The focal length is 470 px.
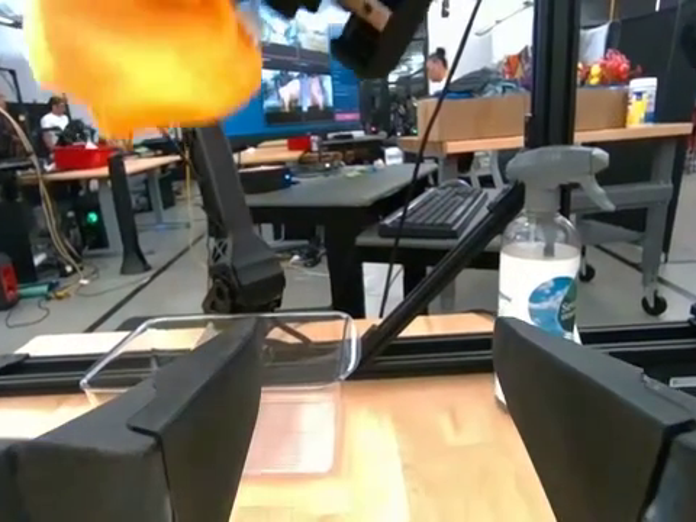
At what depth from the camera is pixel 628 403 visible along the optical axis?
0.07 metres

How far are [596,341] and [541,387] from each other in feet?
1.95

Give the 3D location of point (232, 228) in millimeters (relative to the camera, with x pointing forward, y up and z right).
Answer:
(545, 38, -135)

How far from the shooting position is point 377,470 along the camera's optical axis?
43.0 cm

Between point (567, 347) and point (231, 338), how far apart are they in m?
0.06

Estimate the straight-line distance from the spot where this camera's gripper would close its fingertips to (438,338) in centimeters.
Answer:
53.9

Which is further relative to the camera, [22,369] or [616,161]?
[616,161]

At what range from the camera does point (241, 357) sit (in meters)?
0.09

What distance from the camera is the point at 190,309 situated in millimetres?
3079

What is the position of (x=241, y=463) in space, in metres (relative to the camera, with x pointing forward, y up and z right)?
(0.089, -0.039, -0.021)

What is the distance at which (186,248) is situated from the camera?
14.822 ft

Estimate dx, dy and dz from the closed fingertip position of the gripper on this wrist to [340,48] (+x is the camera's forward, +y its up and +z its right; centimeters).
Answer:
(16.4, 14.4, -1.2)

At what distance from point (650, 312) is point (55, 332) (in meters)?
3.52

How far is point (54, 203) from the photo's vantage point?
3.88m

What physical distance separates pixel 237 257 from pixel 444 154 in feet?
5.76

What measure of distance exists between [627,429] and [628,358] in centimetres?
59.3

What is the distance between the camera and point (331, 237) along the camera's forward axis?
1.00 metres

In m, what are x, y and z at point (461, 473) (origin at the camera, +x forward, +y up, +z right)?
(0.421, -0.191, 0.102)

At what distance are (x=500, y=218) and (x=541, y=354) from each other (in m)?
0.46

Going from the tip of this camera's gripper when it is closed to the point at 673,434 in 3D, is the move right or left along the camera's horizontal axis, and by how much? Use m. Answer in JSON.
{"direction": "right", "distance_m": 0.034}

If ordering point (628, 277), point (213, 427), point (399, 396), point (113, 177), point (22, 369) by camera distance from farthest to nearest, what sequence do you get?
point (113, 177) → point (628, 277) → point (22, 369) → point (399, 396) → point (213, 427)

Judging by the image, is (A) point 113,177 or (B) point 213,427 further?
(A) point 113,177

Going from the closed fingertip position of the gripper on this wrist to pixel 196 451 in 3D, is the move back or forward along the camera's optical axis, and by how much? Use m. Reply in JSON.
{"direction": "back", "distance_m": 0.042}

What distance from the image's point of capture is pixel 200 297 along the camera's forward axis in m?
3.29

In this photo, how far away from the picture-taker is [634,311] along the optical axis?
266.9cm

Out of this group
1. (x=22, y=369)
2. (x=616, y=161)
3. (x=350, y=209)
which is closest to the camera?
(x=22, y=369)

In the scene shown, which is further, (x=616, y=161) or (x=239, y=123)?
(x=616, y=161)
